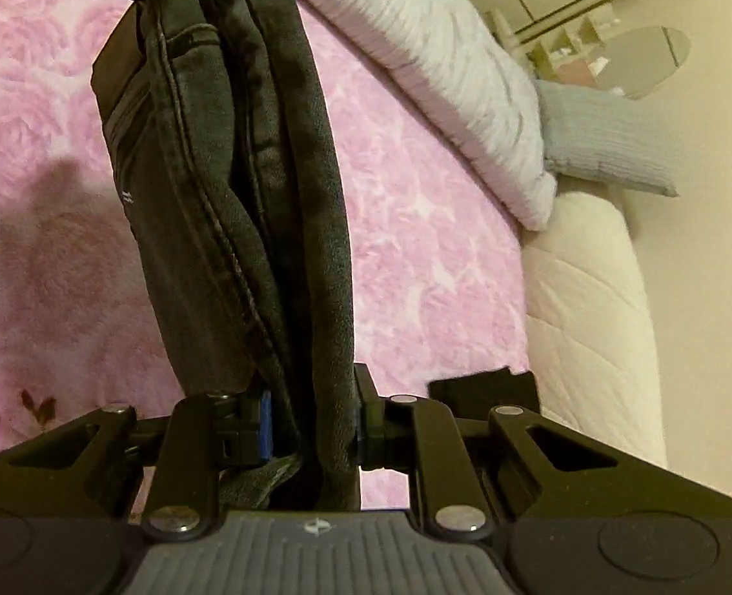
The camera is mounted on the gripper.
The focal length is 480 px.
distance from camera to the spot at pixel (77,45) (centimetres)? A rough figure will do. 37 cm
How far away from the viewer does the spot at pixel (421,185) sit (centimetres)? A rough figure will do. 86 cm
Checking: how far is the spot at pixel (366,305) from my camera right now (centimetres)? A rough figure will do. 62 cm
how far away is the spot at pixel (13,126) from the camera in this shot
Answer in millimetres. 304 mm
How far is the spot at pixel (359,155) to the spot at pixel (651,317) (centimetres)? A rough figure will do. 88 cm
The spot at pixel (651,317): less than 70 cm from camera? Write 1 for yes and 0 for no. 0
